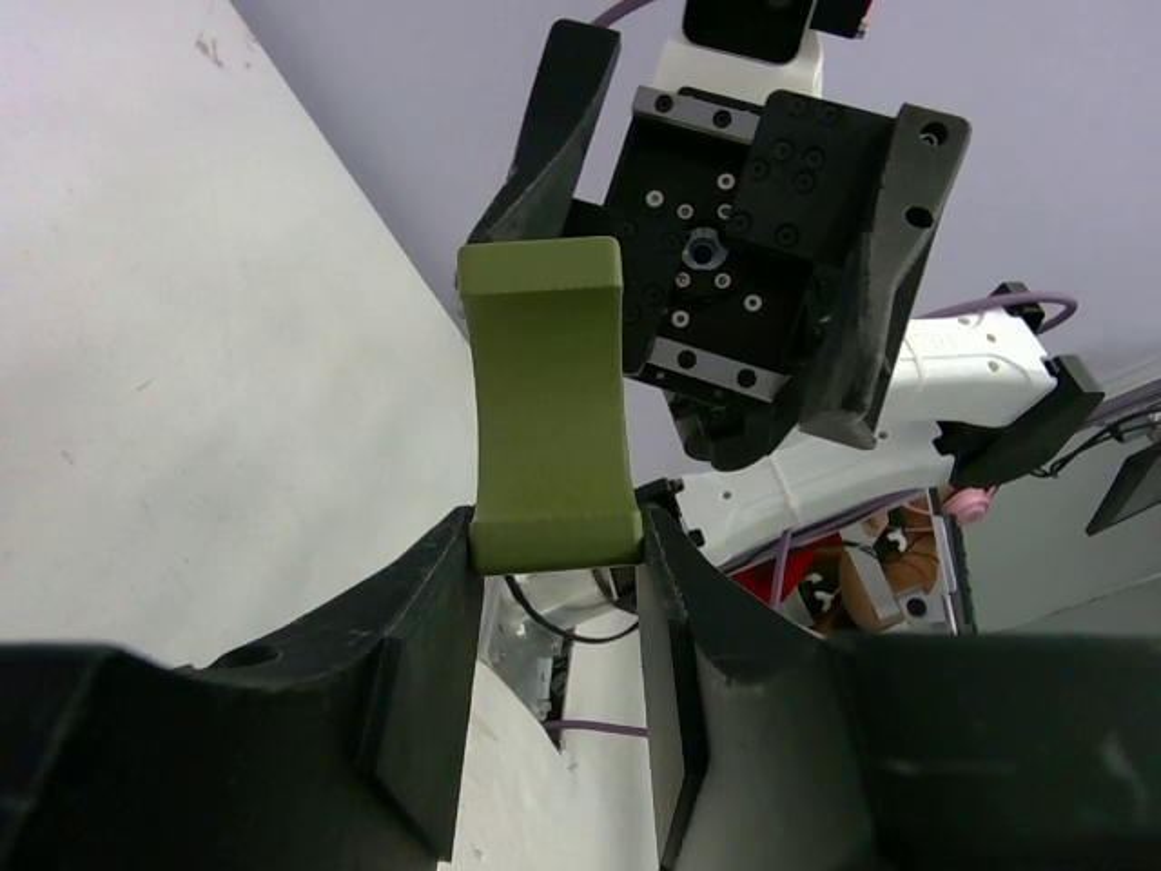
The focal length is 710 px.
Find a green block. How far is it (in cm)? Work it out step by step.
Position in the image: (541, 300)
Endpoints: (536, 242), (558, 568)
Span in the image = √((558 − 536)² + (568 − 242)²) = 327 px
Actual span ≈ 6.9 cm
Depth = focal length × actual span / span in the image = 710 × 6.9 / 327 = 15.0 cm
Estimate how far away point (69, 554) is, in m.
0.292
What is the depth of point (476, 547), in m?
0.129
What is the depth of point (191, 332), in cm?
41.3
